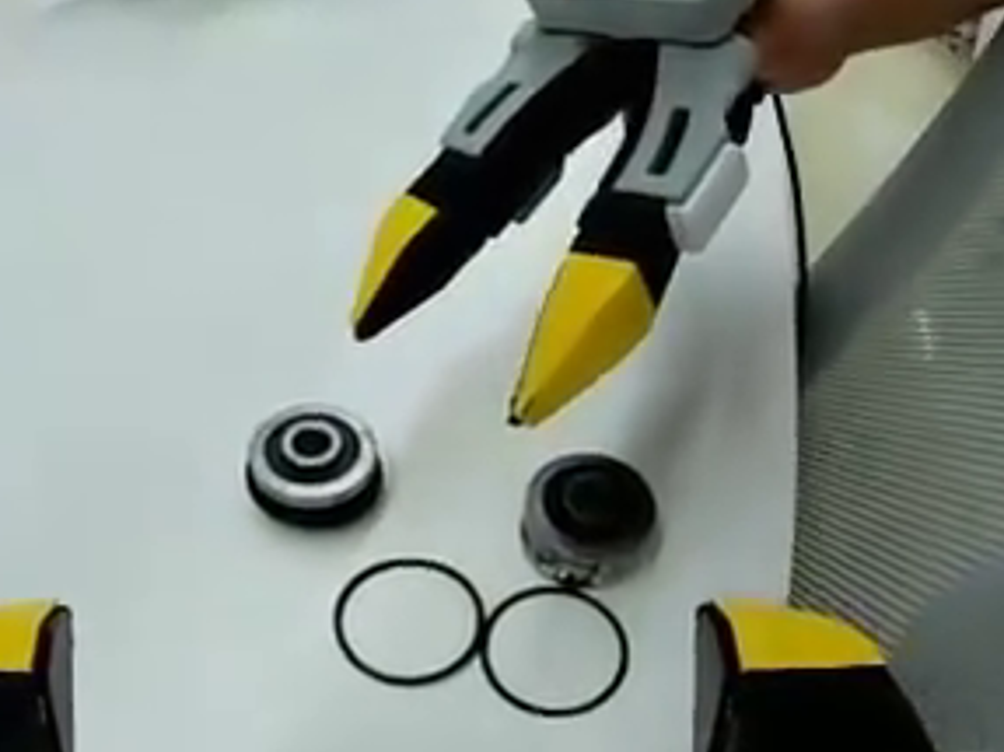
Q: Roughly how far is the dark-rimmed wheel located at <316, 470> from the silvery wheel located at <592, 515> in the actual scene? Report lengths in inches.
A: 3.4 in
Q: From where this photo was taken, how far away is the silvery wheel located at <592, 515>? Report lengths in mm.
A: 214 mm
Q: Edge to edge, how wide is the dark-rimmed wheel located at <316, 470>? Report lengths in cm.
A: 4.4 cm
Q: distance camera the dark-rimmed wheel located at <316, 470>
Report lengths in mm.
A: 227 mm
